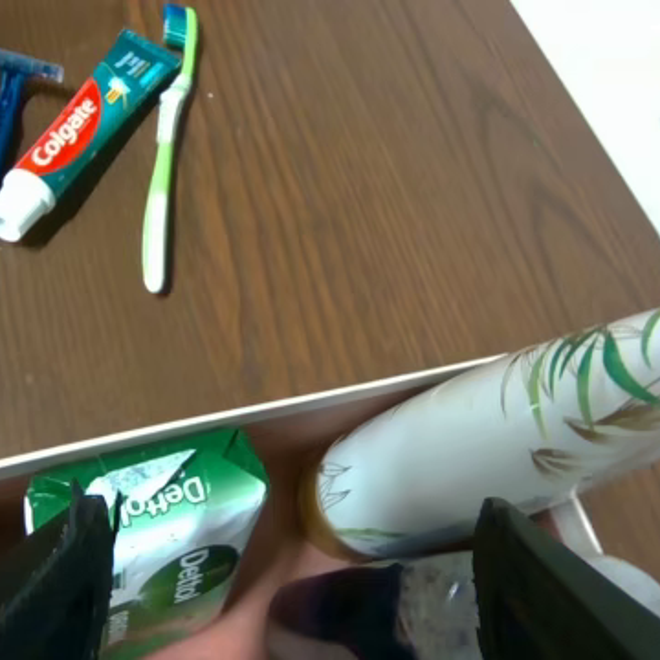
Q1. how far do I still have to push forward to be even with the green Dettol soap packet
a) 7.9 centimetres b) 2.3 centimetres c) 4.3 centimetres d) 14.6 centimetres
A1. c)

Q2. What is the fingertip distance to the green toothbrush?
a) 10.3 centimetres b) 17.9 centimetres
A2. b)

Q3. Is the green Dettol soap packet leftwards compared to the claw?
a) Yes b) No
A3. a)

